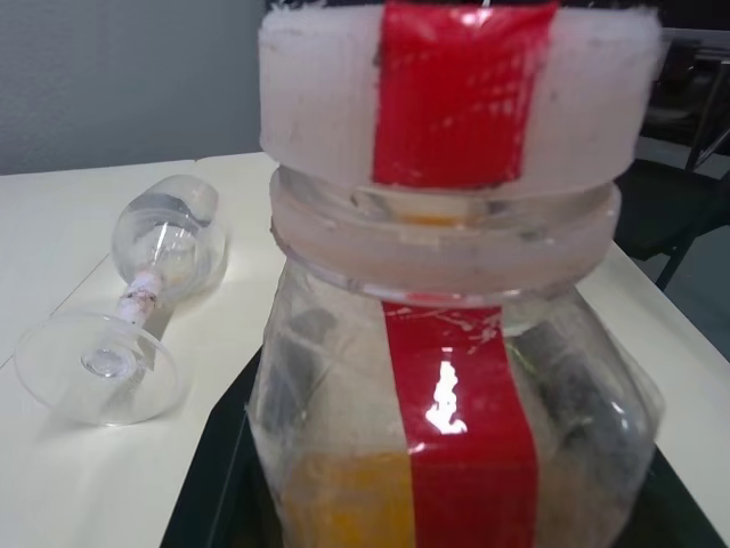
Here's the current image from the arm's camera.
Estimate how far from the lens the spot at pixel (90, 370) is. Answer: The camera is 0.24 m from the spot at pixel (90, 370).
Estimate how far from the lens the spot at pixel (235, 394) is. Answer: The camera is 0.07 m from the spot at pixel (235, 394).
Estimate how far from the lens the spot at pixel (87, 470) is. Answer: The camera is 0.21 m from the spot at pixel (87, 470).
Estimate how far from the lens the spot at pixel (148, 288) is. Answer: The camera is 0.28 m from the spot at pixel (148, 288).
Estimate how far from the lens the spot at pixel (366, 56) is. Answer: The camera is 0.09 m from the spot at pixel (366, 56).
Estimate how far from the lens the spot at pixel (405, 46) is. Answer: The camera is 0.09 m from the spot at pixel (405, 46).
